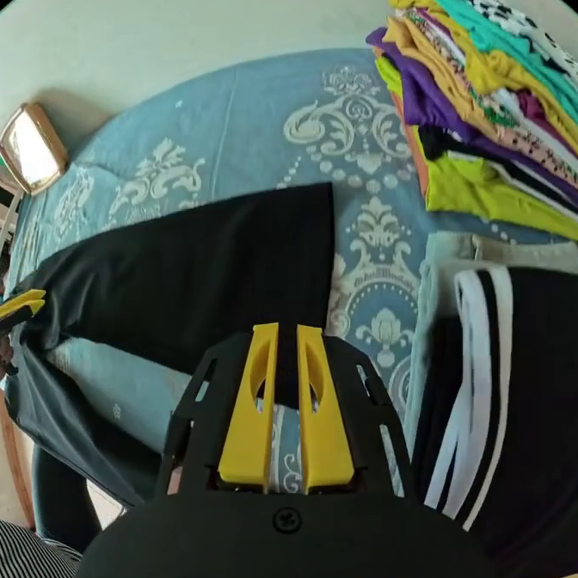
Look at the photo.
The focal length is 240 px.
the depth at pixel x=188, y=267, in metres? Approximately 0.296 metres
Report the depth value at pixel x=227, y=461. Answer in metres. Approximately 0.054 metres
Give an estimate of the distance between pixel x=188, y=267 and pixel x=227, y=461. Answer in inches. Approximately 10.9 inches
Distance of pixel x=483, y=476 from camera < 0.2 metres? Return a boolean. True
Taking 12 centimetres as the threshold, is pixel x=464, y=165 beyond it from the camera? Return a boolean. True
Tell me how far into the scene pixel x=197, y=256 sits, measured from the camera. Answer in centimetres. Approximately 29.7 centimetres
